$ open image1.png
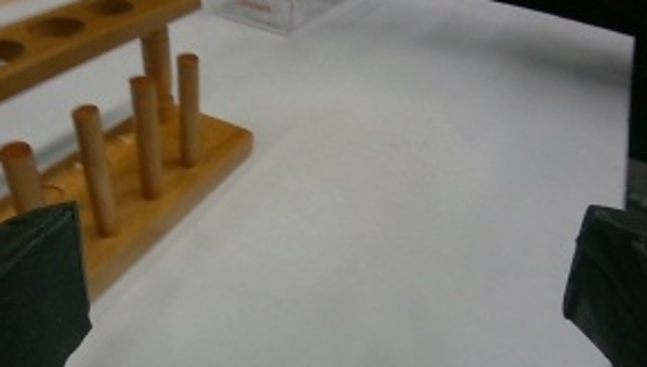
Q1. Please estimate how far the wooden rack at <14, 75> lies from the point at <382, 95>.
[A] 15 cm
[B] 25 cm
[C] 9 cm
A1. [B] 25 cm

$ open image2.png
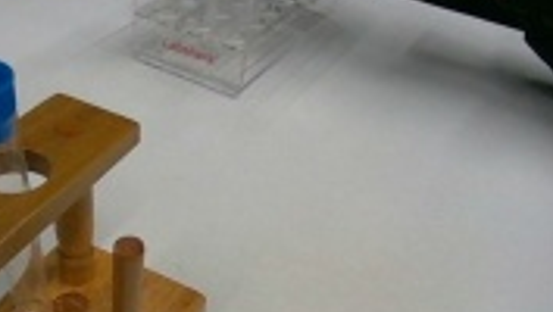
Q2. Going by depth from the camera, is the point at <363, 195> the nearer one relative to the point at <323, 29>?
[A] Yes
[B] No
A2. [A] Yes

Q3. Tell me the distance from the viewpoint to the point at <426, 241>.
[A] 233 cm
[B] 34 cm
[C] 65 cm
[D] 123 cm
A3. [B] 34 cm

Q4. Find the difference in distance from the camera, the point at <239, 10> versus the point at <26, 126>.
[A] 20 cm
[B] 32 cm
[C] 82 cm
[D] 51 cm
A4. [A] 20 cm

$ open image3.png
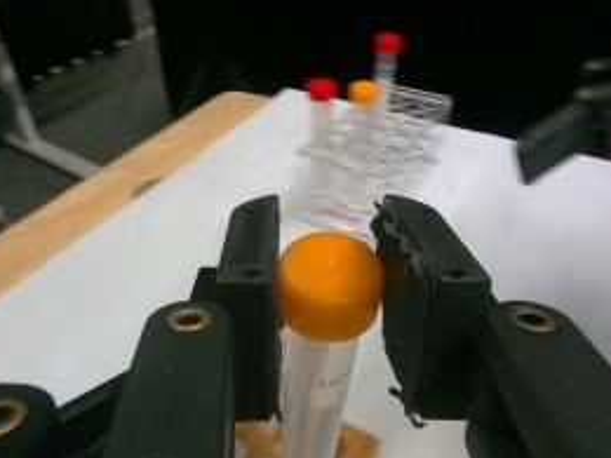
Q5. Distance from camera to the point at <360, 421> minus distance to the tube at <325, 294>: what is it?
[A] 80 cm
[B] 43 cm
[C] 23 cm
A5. [C] 23 cm

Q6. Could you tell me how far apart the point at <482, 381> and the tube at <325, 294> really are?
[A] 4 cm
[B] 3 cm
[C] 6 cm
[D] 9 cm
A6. [B] 3 cm

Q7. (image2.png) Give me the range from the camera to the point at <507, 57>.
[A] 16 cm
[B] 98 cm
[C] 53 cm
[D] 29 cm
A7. [C] 53 cm

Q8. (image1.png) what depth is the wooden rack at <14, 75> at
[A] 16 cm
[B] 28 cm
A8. [A] 16 cm

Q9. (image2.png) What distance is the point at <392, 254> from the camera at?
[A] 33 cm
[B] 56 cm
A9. [A] 33 cm

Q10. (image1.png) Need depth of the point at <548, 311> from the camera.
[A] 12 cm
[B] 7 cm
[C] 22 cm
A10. [C] 22 cm

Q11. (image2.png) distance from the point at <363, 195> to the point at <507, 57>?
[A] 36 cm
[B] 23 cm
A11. [B] 23 cm

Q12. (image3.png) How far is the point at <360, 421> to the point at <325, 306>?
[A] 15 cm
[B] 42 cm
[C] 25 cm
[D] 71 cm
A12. [C] 25 cm

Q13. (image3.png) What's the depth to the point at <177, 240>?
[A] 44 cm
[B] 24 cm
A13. [A] 44 cm

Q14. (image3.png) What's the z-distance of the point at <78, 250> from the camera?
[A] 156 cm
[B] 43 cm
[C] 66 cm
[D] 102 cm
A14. [B] 43 cm

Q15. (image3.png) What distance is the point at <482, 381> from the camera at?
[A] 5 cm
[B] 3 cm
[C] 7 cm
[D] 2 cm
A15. [C] 7 cm

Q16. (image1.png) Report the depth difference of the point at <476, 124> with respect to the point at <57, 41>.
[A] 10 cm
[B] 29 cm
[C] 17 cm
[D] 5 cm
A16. [C] 17 cm

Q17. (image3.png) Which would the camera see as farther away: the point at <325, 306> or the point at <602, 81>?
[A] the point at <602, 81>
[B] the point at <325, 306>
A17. [A] the point at <602, 81>

